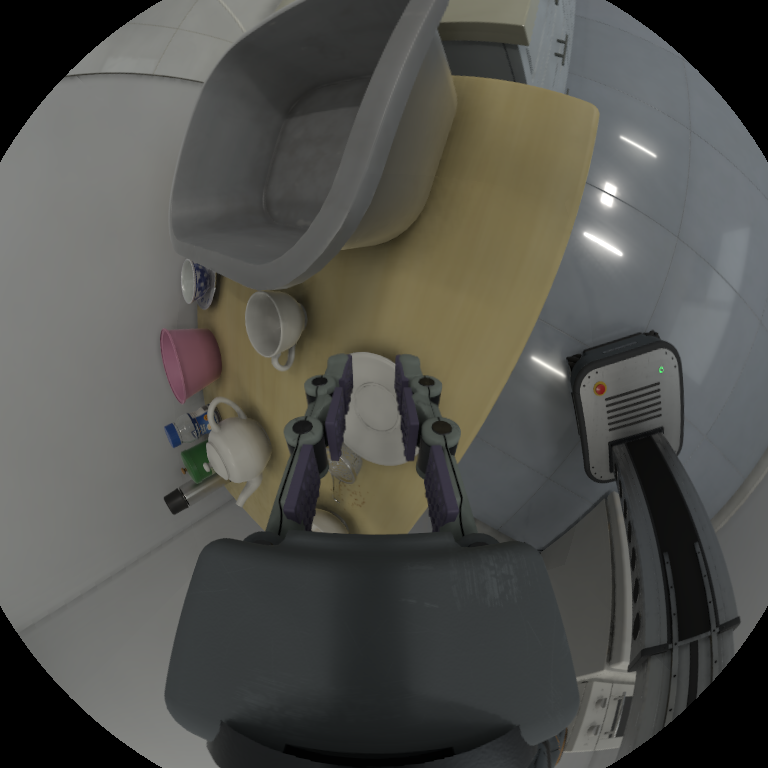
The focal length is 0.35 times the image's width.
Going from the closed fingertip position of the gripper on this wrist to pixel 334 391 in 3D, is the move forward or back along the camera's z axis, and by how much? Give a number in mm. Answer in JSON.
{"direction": "back", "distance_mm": 23}

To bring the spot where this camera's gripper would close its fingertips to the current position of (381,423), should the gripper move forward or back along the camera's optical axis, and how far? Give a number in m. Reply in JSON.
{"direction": "forward", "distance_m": 0.193}

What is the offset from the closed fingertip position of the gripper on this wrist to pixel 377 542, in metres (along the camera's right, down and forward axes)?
(0.004, 0.032, -0.089)

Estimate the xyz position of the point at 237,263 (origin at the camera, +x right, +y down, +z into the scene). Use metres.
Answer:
(-0.110, -0.091, 0.166)

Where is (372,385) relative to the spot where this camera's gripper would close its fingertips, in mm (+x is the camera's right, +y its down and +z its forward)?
(-8, -1, 181)

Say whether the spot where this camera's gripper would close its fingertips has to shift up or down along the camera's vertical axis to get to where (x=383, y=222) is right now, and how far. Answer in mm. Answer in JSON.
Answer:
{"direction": "up", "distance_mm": 129}

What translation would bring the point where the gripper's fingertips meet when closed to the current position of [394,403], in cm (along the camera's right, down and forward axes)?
(1.8, 2.1, 17.3)

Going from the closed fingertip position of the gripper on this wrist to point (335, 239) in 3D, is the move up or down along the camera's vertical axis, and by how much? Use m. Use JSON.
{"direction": "up", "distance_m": 0.076}

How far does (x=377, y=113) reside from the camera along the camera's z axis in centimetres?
8.1

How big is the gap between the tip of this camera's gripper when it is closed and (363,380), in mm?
185

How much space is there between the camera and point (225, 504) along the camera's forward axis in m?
1.02

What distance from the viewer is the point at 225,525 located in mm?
931

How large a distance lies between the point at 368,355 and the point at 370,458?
0.14 m

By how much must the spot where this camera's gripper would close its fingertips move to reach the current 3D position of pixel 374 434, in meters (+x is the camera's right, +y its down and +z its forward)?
(-0.007, 0.063, 0.204)

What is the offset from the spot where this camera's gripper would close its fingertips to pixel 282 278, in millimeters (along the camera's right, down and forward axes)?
(-56, -66, 5)

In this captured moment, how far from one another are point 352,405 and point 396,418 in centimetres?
6.5

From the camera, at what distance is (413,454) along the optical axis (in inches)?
4.28

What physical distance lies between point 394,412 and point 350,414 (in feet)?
0.22

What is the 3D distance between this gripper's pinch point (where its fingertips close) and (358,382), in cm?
19.1

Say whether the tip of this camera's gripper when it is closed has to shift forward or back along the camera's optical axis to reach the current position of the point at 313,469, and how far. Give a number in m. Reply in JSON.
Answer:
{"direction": "back", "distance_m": 0.051}
